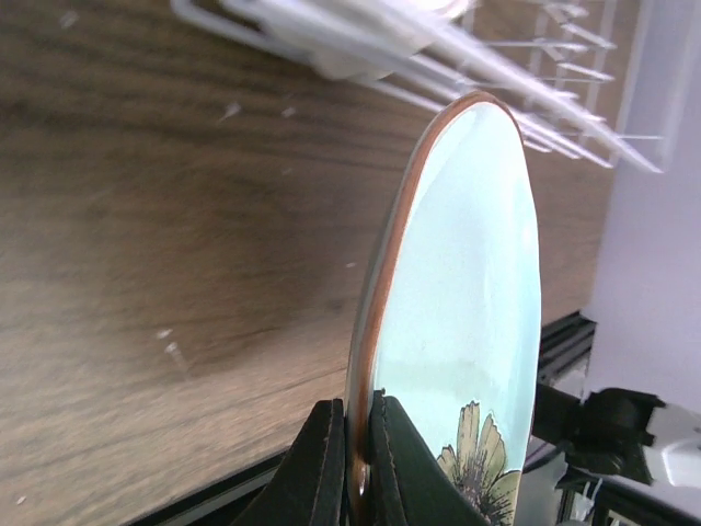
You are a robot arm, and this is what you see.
Query: Which lies at a shorter distance from the camera: the point at 611,462 or the point at 616,19?
[A] the point at 611,462
[B] the point at 616,19
Result: [A] the point at 611,462
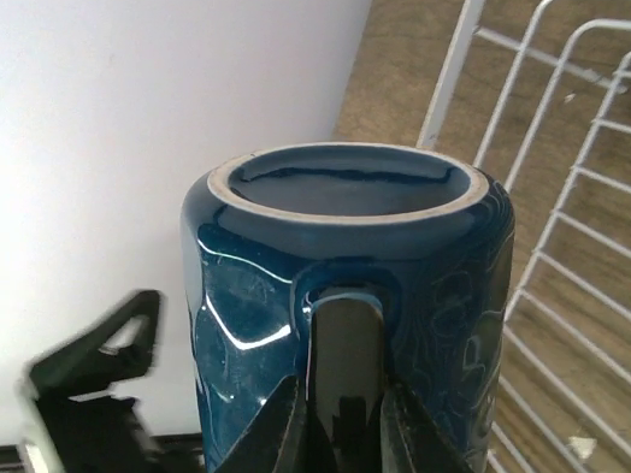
Query: Which lies at a shorter distance from the camera: the point at 328,92 or the point at 331,373?
[A] the point at 331,373
[B] the point at 328,92
Result: [A] the point at 331,373
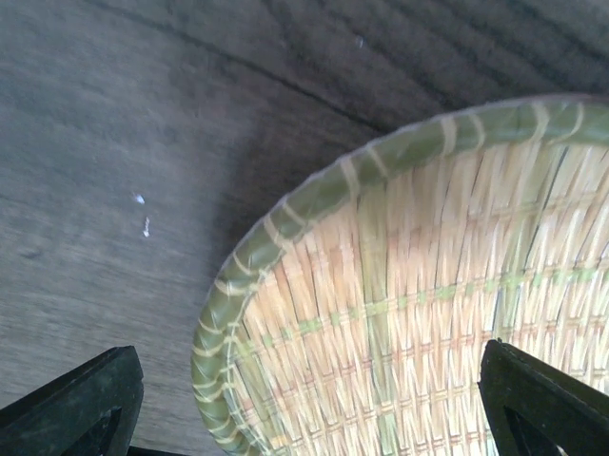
Query: Which lies at a shorter distance from the camera: the point at 274,403 or the point at 579,434?
[A] the point at 579,434
[B] the point at 274,403
Result: [A] the point at 579,434
